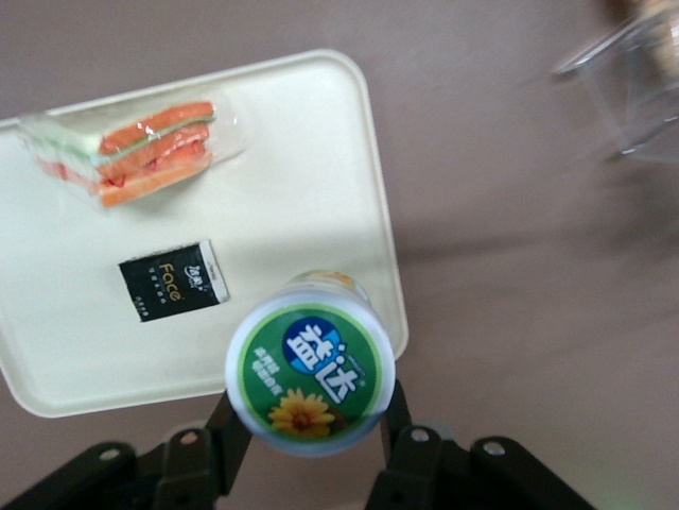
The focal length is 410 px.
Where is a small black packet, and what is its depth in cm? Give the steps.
Pixel: (180, 281)
Edges: (130, 293), (218, 270)
Span in pixels = √((218 - 130)² + (293 - 270)²) = 91 px
Actual span ≈ 7.4 cm
Distance from the camera = focal length × actual span / span in pixels = 410 × 7.4 / 91 = 33.3 cm
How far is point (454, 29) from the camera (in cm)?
30.6
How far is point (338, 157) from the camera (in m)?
0.33
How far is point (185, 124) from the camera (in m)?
0.29
